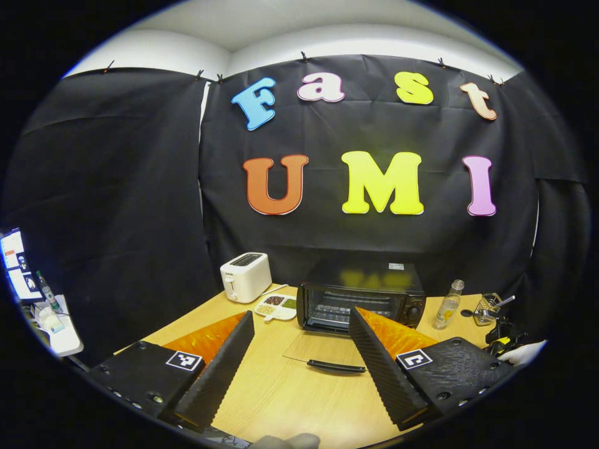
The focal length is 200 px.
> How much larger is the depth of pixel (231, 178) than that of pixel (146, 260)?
That's about 8.4 inches.
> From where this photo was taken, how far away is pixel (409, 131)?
It's roughly 24.9 inches from the lens.
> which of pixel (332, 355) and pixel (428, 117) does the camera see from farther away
Pixel (428, 117), I'd say.
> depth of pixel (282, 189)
Maybe 32.5 inches.
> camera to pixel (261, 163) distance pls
Maybe 32.7 inches.
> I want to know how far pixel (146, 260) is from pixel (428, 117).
Estimated: 53.6 inches.
